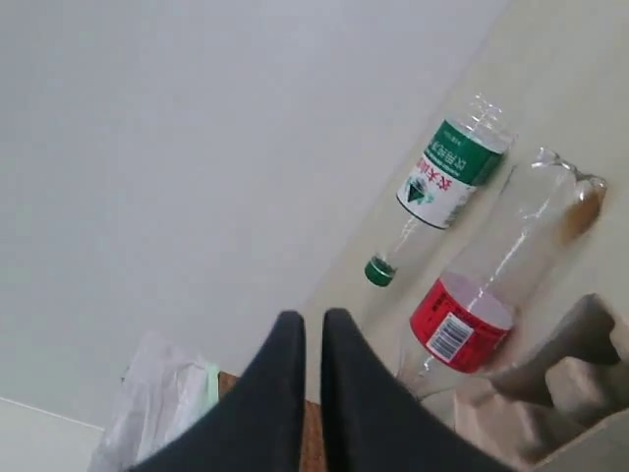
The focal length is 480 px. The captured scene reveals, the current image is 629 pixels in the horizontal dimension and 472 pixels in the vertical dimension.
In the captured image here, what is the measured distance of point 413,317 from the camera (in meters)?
0.392

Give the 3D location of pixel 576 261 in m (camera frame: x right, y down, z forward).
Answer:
(0.185, 0.032, 0.343)

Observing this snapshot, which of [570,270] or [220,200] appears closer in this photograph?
[570,270]

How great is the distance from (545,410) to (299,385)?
256 millimetres

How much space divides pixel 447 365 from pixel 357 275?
1.093ft

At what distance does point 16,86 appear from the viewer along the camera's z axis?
0.643 m

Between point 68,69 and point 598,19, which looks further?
point 68,69

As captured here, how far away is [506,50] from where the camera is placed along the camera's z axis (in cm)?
55.0

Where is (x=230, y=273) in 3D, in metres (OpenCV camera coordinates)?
(-0.139, 0.098, 0.815)

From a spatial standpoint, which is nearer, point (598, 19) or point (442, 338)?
point (442, 338)

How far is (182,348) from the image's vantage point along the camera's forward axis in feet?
1.542

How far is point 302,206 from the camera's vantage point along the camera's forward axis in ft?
2.432

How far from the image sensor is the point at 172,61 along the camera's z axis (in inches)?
24.54

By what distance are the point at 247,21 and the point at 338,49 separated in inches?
4.62

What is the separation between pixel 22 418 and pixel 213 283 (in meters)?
0.523

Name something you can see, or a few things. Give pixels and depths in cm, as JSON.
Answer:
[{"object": "green-capped bottle", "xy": [442, 182], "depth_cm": 47.2}, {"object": "red-labelled bottle", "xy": [471, 314], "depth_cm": 35.2}]

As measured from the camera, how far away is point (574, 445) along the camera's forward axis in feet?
0.783

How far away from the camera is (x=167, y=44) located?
61.3cm
